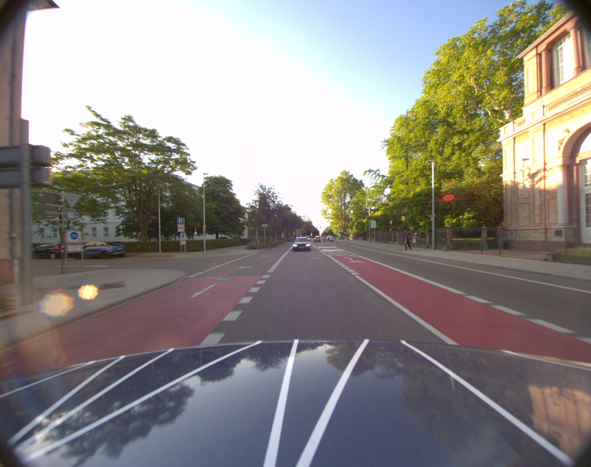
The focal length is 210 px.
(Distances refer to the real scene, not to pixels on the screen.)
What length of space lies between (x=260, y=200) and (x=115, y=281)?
25787 millimetres

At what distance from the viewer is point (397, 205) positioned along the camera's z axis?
85.6 ft

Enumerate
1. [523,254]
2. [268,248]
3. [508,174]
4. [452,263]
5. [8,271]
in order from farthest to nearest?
[268,248] → [508,174] → [523,254] → [452,263] → [8,271]

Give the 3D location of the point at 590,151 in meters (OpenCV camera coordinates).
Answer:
(17.95, -5.11, 12.69)

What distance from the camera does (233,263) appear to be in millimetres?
13328

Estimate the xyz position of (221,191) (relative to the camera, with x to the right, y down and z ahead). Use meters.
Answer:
(-13.85, -8.28, 38.49)

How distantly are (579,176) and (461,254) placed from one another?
7963mm

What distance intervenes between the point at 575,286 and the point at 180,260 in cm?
2197

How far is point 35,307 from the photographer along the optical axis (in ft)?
18.1

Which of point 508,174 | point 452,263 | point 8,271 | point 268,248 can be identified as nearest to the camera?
point 8,271

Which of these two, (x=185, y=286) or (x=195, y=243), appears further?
(x=195, y=243)

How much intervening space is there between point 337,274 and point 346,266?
246cm

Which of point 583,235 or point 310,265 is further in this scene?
point 583,235

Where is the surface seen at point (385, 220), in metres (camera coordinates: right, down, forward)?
(16.60, -2.81, 38.82)

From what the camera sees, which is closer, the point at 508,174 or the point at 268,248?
the point at 508,174

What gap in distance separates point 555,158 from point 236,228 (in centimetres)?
3680

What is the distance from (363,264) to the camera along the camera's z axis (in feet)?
38.7

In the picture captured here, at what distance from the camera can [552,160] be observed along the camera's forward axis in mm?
14052

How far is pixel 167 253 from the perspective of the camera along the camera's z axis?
21861 mm

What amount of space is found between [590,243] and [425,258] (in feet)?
30.2

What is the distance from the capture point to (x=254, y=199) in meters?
34.1

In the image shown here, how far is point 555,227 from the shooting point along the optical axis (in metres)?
14.4

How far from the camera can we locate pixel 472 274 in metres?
8.82
